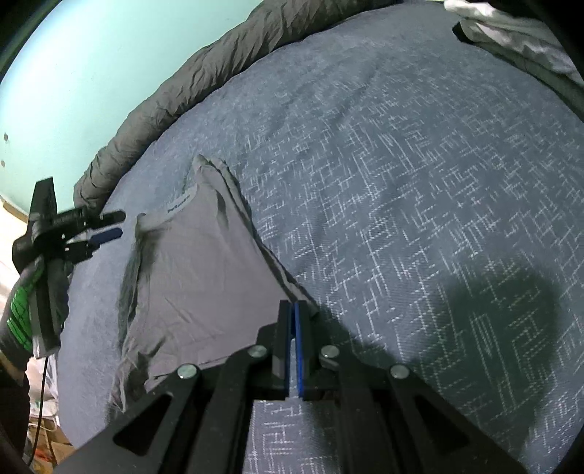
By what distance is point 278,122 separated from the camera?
26.1cm

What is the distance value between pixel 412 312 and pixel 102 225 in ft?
1.10

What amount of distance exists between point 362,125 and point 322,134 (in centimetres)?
4.3

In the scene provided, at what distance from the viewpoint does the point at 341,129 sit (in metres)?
0.20

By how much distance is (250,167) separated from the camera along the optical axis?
0.24m

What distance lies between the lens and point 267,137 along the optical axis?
0.833 feet

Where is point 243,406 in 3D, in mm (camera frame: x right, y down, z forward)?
(-14, 44, 53)

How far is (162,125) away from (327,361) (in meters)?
0.96

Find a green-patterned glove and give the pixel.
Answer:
[22,313]

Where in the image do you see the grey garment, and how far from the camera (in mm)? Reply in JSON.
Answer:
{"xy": [197, 276], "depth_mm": 201}

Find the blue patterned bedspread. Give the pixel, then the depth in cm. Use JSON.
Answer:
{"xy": [419, 204], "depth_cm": 12.9}

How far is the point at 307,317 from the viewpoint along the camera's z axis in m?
0.10

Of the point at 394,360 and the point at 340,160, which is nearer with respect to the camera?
the point at 394,360

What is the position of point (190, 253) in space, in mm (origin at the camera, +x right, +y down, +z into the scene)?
(-108, 2, 220)

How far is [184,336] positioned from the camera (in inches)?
7.08

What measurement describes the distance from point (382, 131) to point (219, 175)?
0.18 m

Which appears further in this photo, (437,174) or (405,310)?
(437,174)

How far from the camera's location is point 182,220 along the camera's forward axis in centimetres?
25.4

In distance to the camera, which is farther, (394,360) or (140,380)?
(140,380)

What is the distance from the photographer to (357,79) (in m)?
0.23
